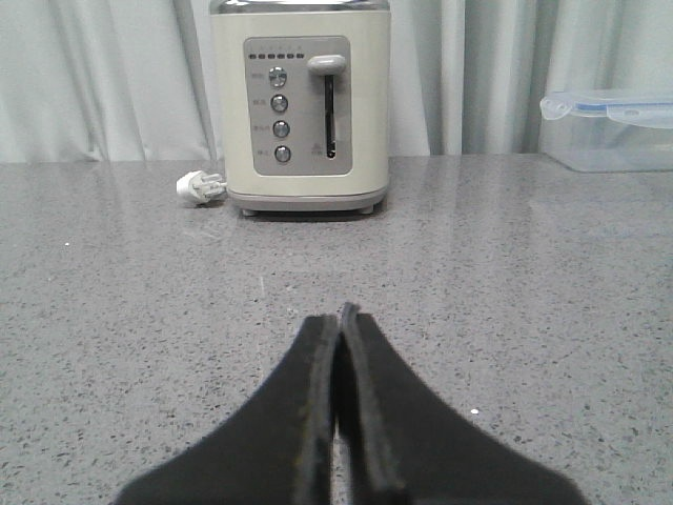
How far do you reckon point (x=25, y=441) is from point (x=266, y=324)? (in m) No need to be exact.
0.13m
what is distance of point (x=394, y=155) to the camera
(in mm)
690mm
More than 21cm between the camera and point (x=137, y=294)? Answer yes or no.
yes
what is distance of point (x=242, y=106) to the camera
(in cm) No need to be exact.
42cm
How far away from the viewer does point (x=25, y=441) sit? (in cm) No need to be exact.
22cm
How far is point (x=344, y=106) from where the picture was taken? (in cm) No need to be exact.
41cm
